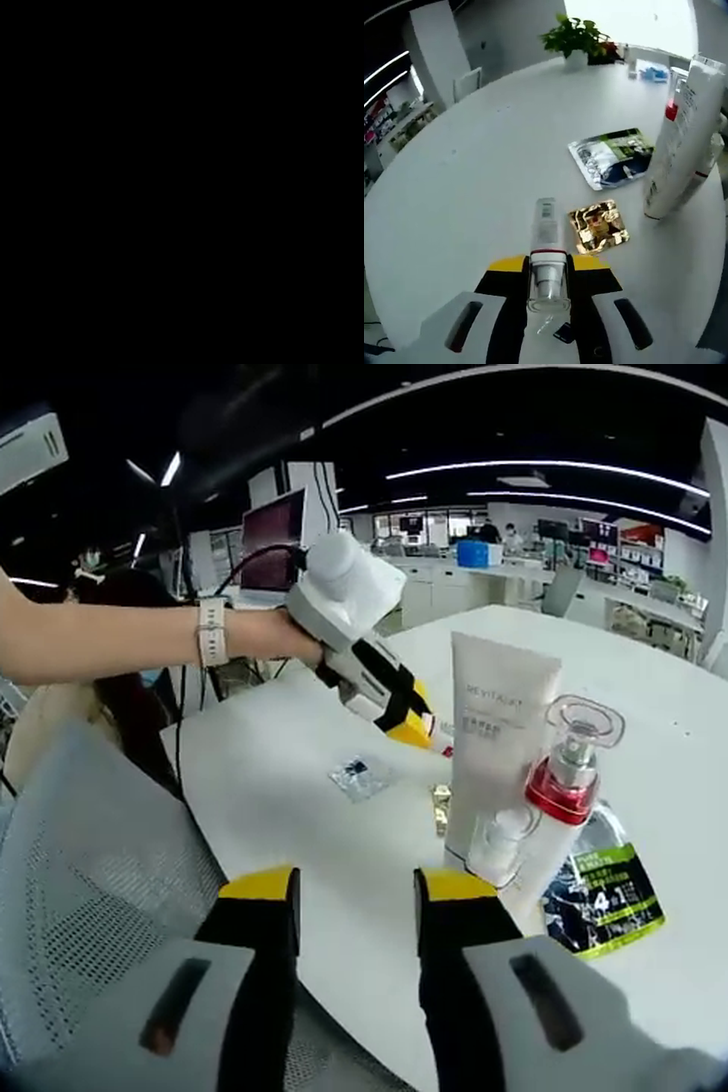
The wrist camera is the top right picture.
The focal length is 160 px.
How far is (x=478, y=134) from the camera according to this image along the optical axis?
1.298 ft

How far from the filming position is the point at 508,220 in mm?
212

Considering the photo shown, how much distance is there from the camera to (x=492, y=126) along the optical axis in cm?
41.1

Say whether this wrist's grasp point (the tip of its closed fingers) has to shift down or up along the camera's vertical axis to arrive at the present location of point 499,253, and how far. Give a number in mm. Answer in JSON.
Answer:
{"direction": "down", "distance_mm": 35}

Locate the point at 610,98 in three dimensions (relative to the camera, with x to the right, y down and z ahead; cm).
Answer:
(19.1, -24.7, 40.5)

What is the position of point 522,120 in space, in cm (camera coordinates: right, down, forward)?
(-5.8, -15.7, 38.9)

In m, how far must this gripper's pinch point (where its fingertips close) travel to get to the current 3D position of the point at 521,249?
0.070

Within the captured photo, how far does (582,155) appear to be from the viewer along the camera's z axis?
261 millimetres

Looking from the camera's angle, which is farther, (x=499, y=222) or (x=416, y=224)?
(x=416, y=224)

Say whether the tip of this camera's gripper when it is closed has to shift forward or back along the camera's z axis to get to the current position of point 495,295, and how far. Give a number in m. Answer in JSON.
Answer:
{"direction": "back", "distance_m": 0.064}

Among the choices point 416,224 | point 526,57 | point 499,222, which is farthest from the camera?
point 526,57

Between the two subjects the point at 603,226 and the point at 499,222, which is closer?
the point at 603,226

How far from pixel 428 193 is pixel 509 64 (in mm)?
2690

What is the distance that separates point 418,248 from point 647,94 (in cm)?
74.9

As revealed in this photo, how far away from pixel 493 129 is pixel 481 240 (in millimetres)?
294

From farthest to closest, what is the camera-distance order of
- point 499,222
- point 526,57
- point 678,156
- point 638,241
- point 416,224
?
point 526,57 → point 416,224 → point 499,222 → point 638,241 → point 678,156

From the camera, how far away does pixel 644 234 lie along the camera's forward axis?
0.529 ft

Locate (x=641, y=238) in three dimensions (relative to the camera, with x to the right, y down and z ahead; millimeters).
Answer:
(114, 66, 159)

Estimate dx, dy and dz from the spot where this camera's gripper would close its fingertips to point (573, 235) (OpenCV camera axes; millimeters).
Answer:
(38, 9, 59)

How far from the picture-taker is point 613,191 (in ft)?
0.684

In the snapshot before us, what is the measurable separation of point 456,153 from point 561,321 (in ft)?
1.341

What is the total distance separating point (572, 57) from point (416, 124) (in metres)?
3.672

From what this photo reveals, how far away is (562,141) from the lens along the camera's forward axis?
0.300 metres

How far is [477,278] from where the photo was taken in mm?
162

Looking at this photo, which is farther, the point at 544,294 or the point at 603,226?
the point at 603,226

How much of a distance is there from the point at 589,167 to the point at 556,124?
6.05 inches

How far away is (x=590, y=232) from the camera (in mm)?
178
